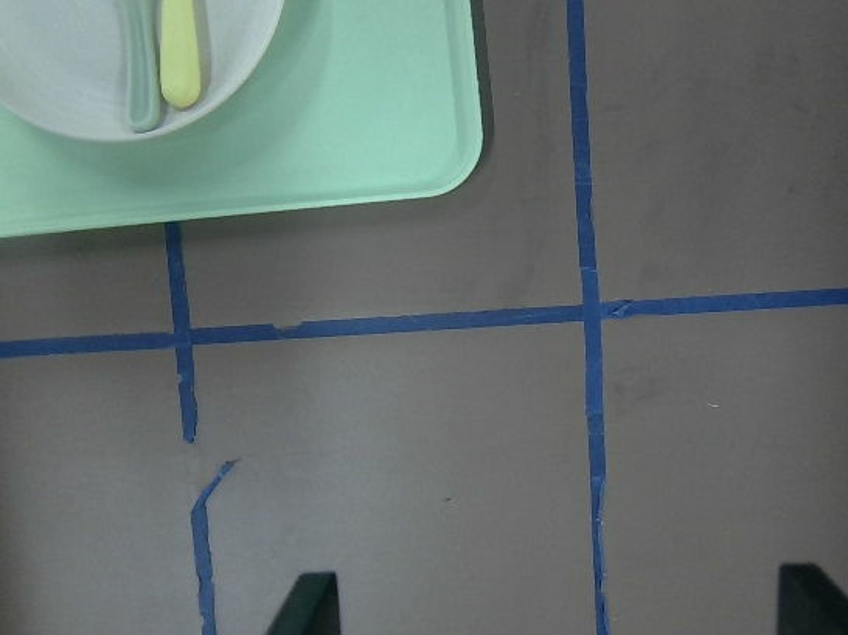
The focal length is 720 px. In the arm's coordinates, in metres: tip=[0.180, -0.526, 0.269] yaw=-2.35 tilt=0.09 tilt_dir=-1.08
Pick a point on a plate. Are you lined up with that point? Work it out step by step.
Plate: at (59, 24)
Going straight down, the gripper lands at: (512, 413)
Gap right in the image ≈ -0.255 m
Gap up in the image ≈ 0.235 m
Image right, in the arm's axes = (cos(yaw), sin(yaw)) = (cos(-2.35), sin(-2.35)) = (-0.703, -0.711)
Image up, in the arm's axes = (-sin(yaw), cos(yaw)) = (0.711, -0.703)
Move = gap right · image right + gap up · image up = -0.255 · (-0.703, -0.711) + 0.235 · (0.711, -0.703) = (0.346, 0.016) m
New position = tip + move = (0.180, -0.526) + (0.346, 0.016) = (0.526, -0.510) m
Distance to move = √(0.346² + 0.016²) = 0.346 m
Lined up (within 0.02 m)? 0.346 ≥ 0.02, so no
